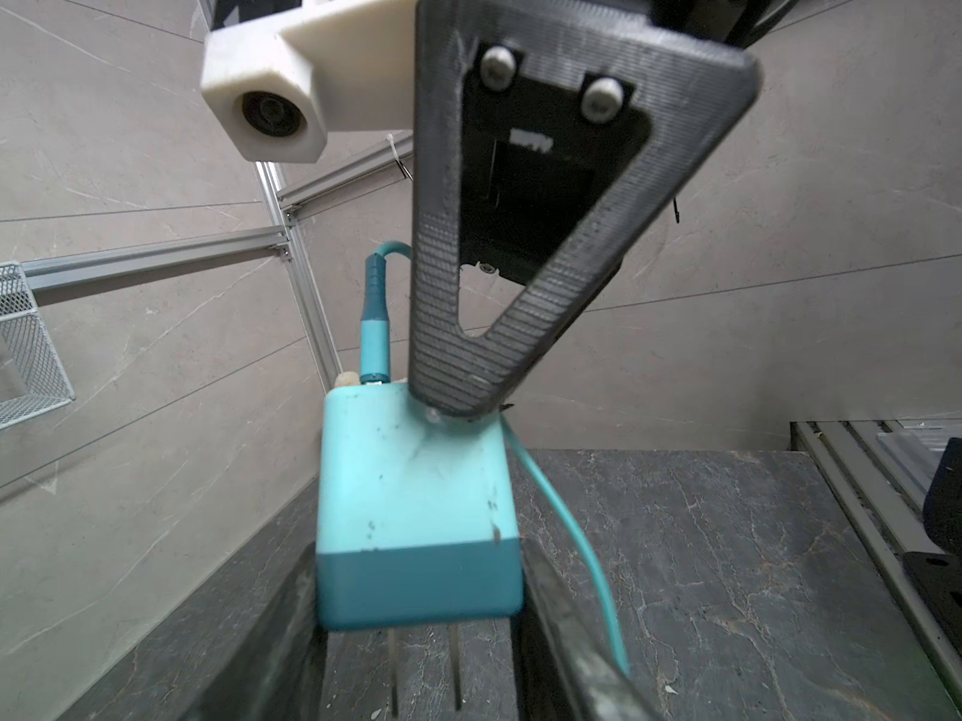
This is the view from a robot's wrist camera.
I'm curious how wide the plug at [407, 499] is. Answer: 39 millimetres
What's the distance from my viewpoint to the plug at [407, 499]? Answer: 81 millimetres
